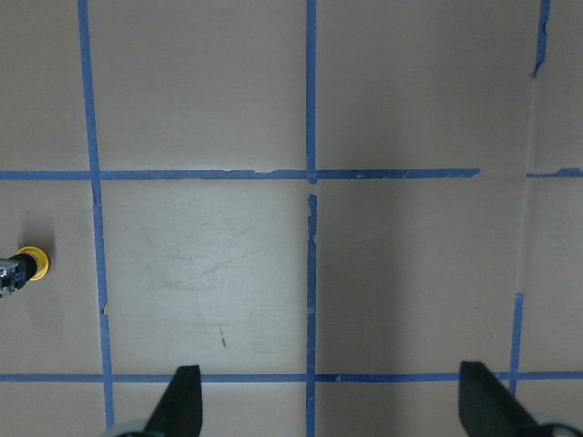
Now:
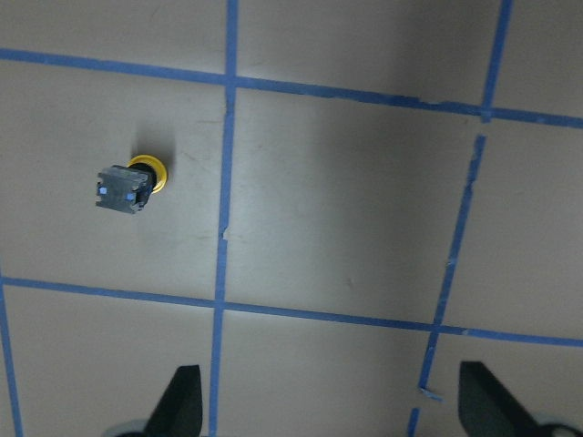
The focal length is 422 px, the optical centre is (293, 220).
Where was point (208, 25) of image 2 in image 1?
[71, 135]
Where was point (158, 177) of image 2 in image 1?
[40, 265]
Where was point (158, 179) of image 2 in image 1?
[40, 267]
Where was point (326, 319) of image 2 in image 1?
[210, 381]
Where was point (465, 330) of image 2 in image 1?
[338, 377]
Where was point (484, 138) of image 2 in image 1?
[315, 197]
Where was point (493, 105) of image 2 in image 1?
[317, 168]
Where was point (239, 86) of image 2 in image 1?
[102, 179]
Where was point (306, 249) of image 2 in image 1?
[180, 315]
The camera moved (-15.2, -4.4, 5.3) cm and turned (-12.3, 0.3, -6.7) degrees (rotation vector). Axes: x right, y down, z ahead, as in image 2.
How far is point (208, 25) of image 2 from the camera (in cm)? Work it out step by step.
Match in image 1: (71, 135)
Lens distortion: small
With the camera's turn undone = (71, 135) rotated by (12.3, -0.3, 6.7) degrees = (69, 6)
Parallax in x = 69 - 208 = -139 px
Pixels from centre = 69 - 293 = -224 px
Depth = (focal length · move right - pixels from centre · move ahead) / parallax = (422 · (-15.2) - (-224) · 5.3) / (-139) = (-6414.4 - (-1187.2)) / (-139) = -5227.2 / (-139) = 37.6 cm
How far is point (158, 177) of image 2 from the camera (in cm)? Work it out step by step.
Match in image 1: (40, 265)
Lens distortion: small
With the camera's turn undone = (40, 265) rotated by (12.3, -0.3, 6.7) degrees = (37, 144)
Parallax in x = 37 - 158 = -121 px
Pixels from centre = 37 - 293 = -256 px
Depth = (focal length · move right - pixels from centre · move ahead) / parallax = (422 · (-15.2) - (-256) · 5.3) / (-121) = (-6414.4 - (-1356.8)) / (-121) = -5057.6 / (-121) = 41.8 cm
